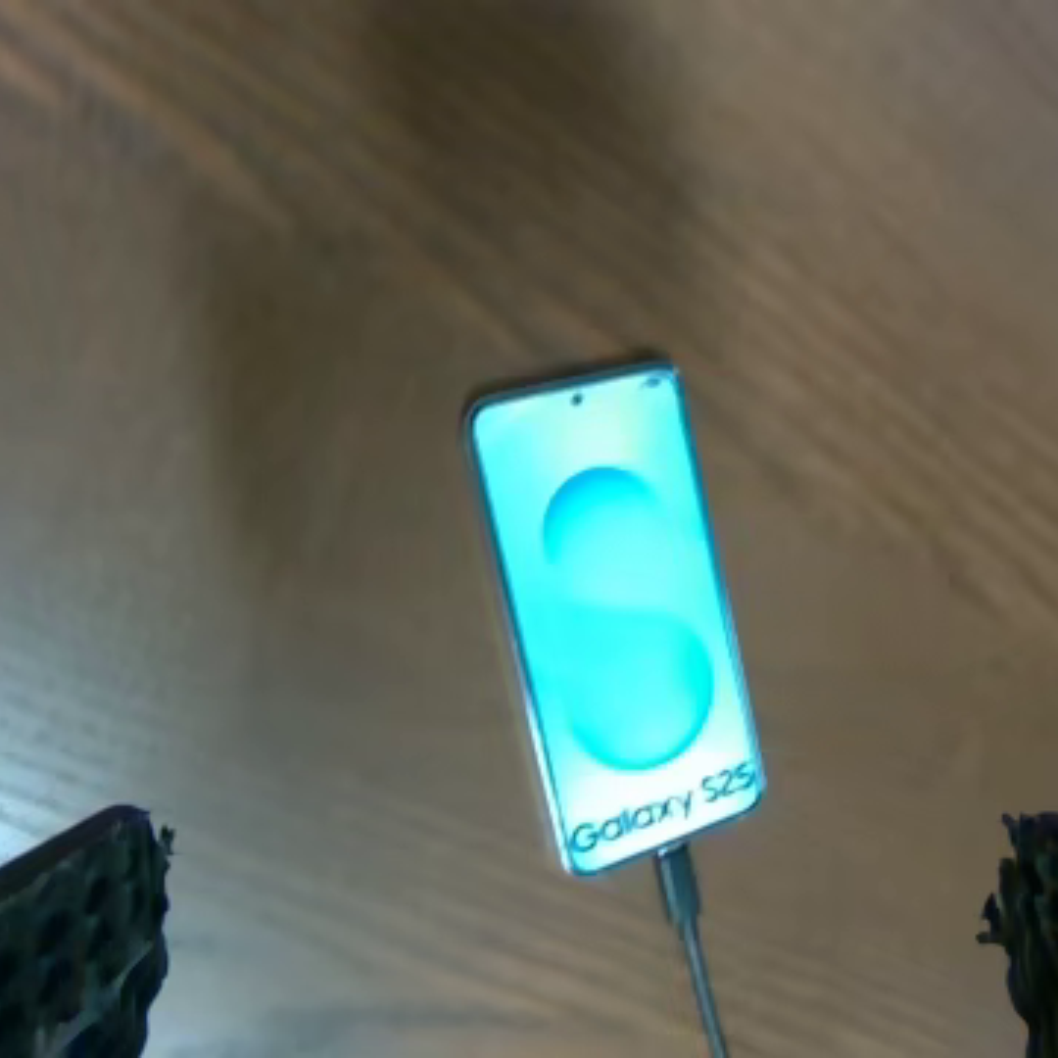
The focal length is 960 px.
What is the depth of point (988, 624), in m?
0.357
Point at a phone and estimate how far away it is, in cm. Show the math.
Location: (615, 603)
Edge pixels: (566, 376), (667, 845)
Size in the image = √((667 - 566)² + (845 - 376)²) = 480 px
Physical size ≈ 14.6 cm
Distance from the camera = focal length × physical size / size in the image = 960 × 14.6 / 480 = 29.2 cm
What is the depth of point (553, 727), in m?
0.281
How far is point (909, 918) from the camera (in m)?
0.344
